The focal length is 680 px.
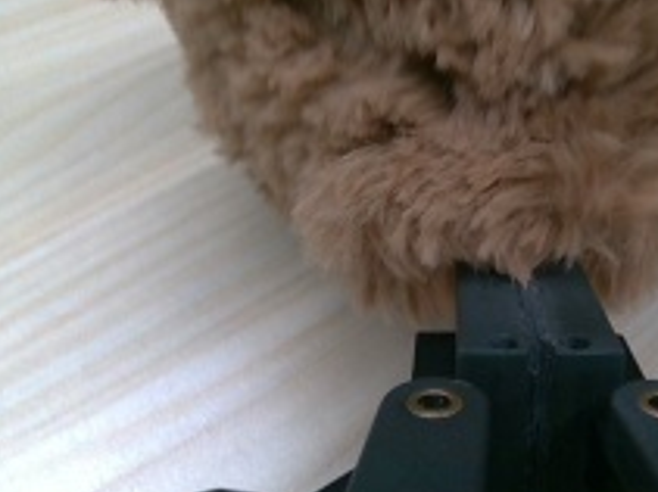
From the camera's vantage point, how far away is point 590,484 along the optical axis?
0.074 meters

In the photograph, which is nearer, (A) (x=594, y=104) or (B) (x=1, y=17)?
(A) (x=594, y=104)

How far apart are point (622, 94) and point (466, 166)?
33mm

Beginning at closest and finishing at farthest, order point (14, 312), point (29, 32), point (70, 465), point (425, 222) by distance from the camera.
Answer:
1. point (425, 222)
2. point (70, 465)
3. point (14, 312)
4. point (29, 32)

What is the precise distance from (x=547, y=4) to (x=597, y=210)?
32mm

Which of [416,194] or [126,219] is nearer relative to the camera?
[416,194]

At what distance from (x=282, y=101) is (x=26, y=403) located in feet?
0.338

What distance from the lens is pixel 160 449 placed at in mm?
149

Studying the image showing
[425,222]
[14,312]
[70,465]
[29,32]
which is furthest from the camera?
[29,32]

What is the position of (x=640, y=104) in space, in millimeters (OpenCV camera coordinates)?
(49, -22, 100)

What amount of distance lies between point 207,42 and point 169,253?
0.093 m

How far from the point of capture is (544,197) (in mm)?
86

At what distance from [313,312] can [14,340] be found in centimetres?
6.8

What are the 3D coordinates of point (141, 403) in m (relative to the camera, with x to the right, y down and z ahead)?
(-0.040, 0.034, 0.156)

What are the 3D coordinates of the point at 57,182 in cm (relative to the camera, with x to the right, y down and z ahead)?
(-7.2, -1.7, 20.2)

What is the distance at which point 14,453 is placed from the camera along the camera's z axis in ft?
0.500

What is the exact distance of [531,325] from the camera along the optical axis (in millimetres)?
79

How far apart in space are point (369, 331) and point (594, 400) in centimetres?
9.1

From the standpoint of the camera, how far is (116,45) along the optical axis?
0.240 meters

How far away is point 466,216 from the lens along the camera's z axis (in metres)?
0.087

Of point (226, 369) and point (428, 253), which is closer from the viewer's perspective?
point (428, 253)

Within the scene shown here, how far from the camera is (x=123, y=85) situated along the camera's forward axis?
227 mm

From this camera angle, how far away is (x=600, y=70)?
9.8 centimetres
